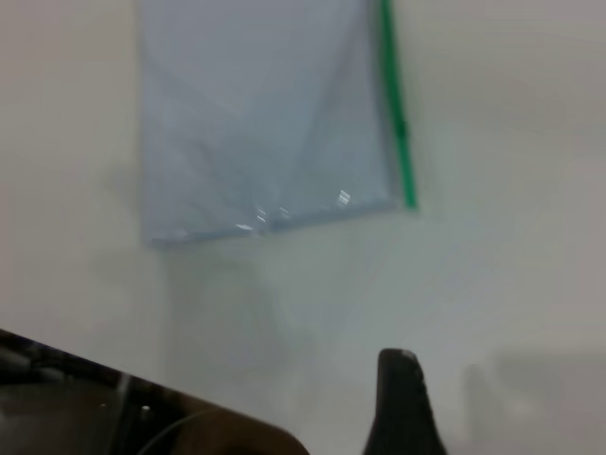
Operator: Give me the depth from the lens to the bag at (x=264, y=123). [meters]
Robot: About 0.485 meters
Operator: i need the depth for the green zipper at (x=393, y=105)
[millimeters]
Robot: About 458 millimeters
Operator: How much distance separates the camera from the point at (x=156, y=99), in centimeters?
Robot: About 52.0 centimeters
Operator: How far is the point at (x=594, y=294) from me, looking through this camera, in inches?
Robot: About 15.4 inches
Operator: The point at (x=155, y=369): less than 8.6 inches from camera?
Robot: No
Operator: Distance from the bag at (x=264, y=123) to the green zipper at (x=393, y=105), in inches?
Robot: About 4.2 inches
